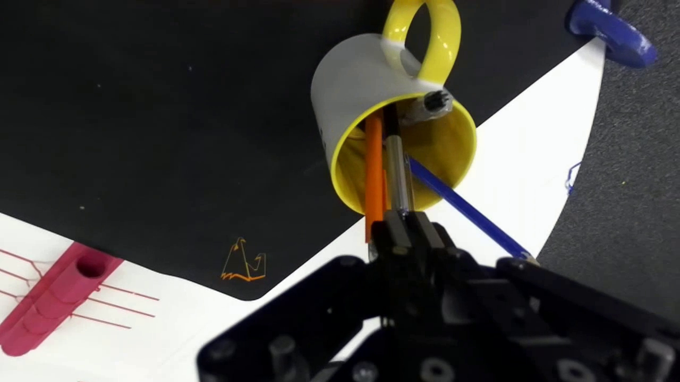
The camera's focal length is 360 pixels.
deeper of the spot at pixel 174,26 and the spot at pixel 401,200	spot at pixel 174,26
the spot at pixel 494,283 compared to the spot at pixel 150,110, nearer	spot at pixel 494,283
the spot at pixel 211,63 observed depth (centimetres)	24
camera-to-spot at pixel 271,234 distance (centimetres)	35
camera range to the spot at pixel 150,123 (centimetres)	26
